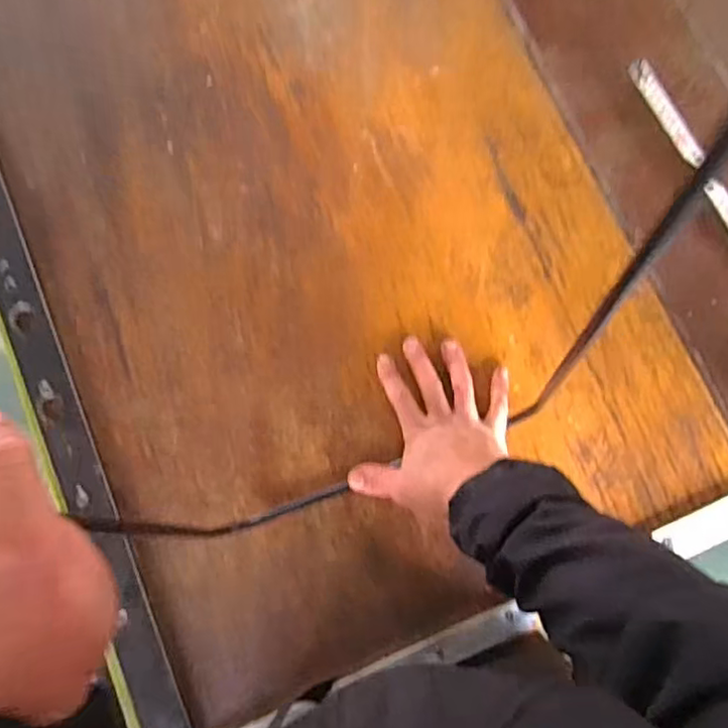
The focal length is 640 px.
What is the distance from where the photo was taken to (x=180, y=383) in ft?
2.224

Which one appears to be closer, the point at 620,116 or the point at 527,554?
the point at 527,554

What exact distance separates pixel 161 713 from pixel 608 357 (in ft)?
1.804

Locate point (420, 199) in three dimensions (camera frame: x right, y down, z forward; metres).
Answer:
(0.065, -0.182, 0.700)

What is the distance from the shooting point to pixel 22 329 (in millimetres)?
703

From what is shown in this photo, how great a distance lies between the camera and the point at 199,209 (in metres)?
0.715

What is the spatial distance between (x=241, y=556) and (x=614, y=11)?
72.9cm

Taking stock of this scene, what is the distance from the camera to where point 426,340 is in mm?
670

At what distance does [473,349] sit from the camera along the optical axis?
2.199 feet

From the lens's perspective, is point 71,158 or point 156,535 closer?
point 156,535

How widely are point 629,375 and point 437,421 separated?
0.209 metres

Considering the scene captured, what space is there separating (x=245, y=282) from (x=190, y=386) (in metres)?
0.122

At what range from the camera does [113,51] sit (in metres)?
0.757

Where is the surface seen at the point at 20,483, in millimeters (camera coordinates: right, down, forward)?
(-124, 43, 250)

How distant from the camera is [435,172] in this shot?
0.703 meters

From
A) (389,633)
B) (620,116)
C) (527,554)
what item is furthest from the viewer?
(620,116)

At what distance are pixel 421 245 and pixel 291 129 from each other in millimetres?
201

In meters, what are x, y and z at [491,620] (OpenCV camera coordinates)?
(0.125, 0.247, 0.618)

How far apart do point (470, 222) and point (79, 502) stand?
1.596 feet

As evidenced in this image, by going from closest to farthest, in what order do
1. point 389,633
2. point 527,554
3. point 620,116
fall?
point 527,554
point 389,633
point 620,116

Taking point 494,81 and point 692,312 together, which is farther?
point 494,81

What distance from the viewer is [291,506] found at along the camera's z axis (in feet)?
2.157

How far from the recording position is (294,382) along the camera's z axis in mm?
674
